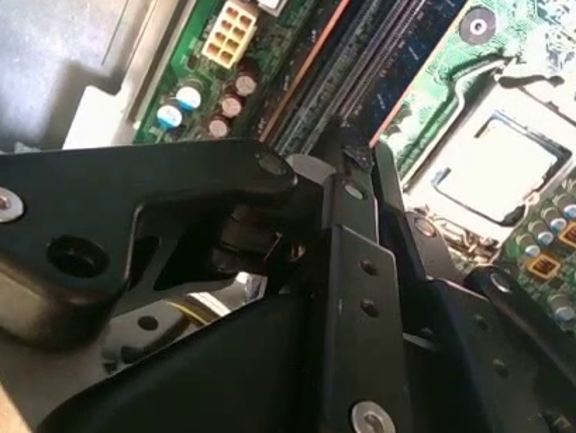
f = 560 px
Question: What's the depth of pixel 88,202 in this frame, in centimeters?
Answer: 8.1 cm

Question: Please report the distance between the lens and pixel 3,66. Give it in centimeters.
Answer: 20.7 cm

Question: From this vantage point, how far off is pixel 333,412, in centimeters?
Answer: 6.5 cm

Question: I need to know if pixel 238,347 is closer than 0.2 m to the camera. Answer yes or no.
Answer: yes

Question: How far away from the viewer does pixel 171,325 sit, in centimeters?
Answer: 26.4 cm

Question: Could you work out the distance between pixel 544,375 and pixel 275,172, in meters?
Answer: 0.062 m

